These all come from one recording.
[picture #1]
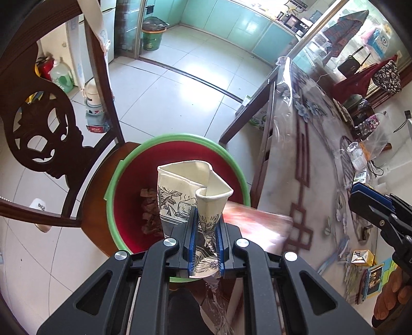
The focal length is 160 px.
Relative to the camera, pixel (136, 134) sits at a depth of 940 mm.
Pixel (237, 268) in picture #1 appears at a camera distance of 65 mm.
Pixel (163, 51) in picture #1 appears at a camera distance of 1312 mm.
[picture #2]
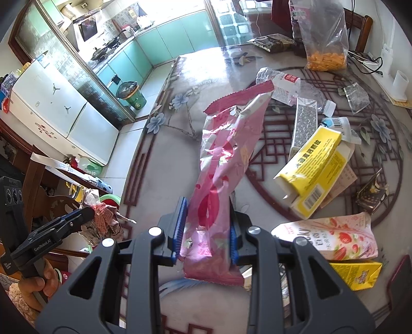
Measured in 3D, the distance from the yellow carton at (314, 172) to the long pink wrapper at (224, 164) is 116 mm.
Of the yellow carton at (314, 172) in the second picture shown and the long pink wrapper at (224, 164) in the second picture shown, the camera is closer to the long pink wrapper.
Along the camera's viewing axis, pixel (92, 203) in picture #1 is 396 mm out.
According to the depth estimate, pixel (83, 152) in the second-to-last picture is 322 mm from the camera.
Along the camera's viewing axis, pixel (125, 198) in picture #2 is 298 mm out.
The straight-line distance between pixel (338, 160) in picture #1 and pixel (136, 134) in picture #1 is 1055 mm.
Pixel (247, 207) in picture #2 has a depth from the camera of 218 mm.
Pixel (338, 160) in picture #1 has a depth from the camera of 337 mm.
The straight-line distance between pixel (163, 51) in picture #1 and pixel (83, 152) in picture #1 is 1631 mm.
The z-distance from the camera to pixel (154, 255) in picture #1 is 67 mm.
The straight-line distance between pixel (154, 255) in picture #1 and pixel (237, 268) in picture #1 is 41 mm.
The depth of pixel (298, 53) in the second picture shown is 354 mm.
